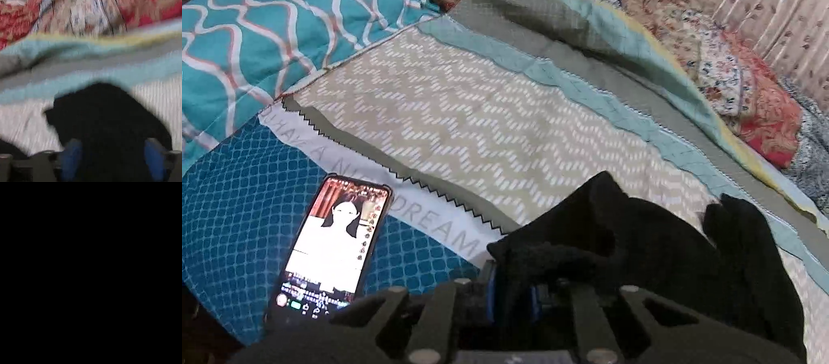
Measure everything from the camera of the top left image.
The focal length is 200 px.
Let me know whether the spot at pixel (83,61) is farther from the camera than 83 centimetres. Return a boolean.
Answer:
False
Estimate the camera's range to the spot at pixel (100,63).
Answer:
Around 55.4 centimetres
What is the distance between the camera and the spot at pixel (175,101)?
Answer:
Around 31.1 centimetres
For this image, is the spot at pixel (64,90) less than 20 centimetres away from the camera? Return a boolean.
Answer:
False
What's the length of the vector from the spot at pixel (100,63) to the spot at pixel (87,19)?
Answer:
Around 18.5 centimetres
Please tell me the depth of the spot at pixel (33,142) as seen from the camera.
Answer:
Around 38.7 centimetres
